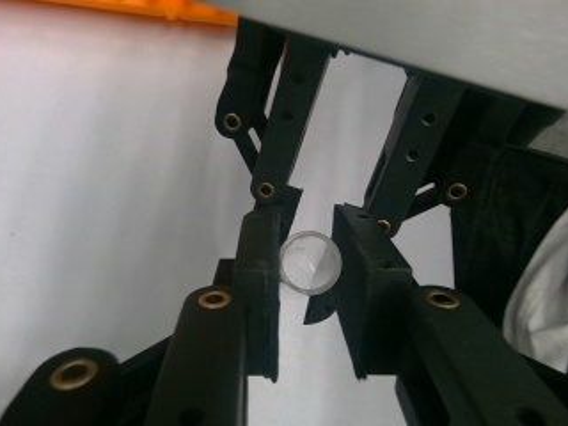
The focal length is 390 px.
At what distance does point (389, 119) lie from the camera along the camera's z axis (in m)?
0.27

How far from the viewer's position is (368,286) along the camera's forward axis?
0.251 feet

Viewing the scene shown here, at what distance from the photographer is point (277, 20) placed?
0.09 meters

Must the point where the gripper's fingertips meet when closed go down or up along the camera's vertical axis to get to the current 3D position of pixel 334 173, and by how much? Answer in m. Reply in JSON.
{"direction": "up", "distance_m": 0.033}

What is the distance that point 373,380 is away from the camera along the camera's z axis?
0.21 m

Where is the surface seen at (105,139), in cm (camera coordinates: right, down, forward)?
(-11.1, -4.6, 23.5)

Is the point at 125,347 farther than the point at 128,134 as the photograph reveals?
No

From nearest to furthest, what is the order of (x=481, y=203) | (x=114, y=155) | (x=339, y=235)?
(x=339, y=235)
(x=114, y=155)
(x=481, y=203)

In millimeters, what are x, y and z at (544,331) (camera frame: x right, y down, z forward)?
(203, 92, 306)

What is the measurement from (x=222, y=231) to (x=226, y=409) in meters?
0.18

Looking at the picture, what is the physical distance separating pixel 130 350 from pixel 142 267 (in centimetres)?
4.5

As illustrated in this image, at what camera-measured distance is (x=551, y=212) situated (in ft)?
1.18

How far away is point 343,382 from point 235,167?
0.14m

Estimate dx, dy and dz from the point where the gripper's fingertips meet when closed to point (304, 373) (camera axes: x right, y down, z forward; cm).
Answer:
(0.5, 7.9, 9.4)

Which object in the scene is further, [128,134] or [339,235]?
[128,134]

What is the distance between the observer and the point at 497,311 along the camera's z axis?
0.35m

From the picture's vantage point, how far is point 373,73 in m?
0.28

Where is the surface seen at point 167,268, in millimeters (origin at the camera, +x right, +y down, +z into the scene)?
(-66, 32, 215)

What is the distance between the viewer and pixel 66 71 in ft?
0.81

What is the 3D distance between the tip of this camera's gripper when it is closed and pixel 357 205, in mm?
137

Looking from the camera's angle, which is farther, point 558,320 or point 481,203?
point 481,203

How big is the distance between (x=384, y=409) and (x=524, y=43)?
191 mm

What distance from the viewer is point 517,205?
36.4 centimetres

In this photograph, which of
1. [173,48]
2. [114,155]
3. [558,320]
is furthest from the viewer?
[558,320]

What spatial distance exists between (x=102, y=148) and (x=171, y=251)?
7.9 cm

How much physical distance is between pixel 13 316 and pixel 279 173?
0.17 m

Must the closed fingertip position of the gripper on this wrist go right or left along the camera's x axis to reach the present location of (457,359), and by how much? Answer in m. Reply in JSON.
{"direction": "right", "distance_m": 0.020}
